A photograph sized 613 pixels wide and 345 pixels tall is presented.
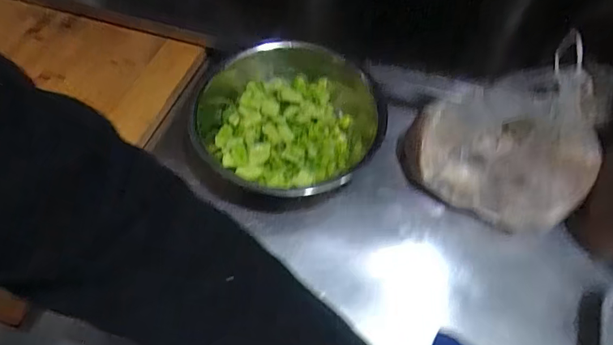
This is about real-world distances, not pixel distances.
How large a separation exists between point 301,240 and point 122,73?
0.441 m

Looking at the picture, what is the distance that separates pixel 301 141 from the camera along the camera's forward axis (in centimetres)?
61.4

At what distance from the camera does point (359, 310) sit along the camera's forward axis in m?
0.536

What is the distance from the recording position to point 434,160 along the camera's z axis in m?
0.590

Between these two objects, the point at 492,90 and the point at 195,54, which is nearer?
the point at 492,90

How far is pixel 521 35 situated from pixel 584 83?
319mm

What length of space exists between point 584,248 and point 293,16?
614mm

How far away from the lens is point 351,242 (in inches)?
22.31

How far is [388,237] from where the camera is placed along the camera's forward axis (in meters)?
0.573

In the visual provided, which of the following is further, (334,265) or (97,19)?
(97,19)

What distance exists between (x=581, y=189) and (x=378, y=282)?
10.59 inches

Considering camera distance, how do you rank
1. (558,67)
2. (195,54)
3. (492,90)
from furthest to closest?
(195,54) > (492,90) > (558,67)

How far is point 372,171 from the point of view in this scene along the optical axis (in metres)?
0.631

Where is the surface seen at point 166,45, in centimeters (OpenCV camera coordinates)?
(-23.1, -20.8, 72.7)

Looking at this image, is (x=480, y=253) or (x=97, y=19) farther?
(x=97, y=19)

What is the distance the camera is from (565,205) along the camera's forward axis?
0.569m

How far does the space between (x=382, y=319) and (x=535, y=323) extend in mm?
186

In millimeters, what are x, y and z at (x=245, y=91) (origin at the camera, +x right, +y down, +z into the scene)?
(-88, -115, 637)

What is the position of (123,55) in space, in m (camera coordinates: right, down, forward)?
(-0.305, -0.194, 0.731)

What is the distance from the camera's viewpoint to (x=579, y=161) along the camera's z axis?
555mm

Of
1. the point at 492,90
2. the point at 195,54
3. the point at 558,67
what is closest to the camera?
the point at 558,67

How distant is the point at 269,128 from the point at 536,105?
33.1cm

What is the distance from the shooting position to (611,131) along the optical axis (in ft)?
1.878
